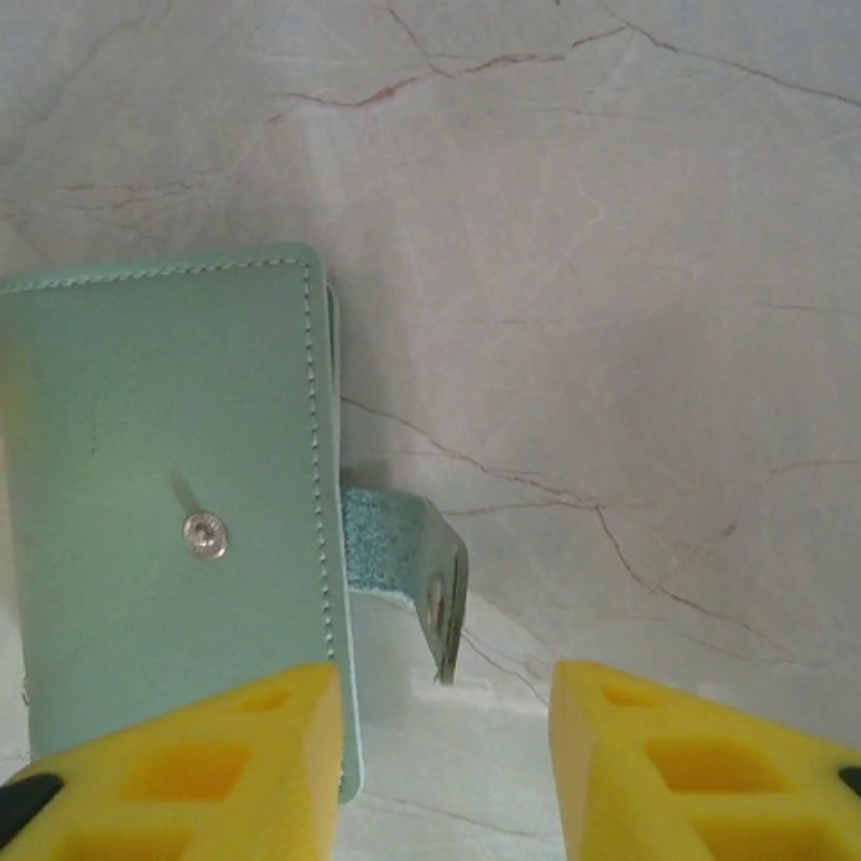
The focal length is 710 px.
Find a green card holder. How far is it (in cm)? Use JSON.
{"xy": [192, 539], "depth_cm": 14.1}
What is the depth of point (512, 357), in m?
0.134
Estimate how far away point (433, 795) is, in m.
0.147
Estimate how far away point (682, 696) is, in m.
0.078
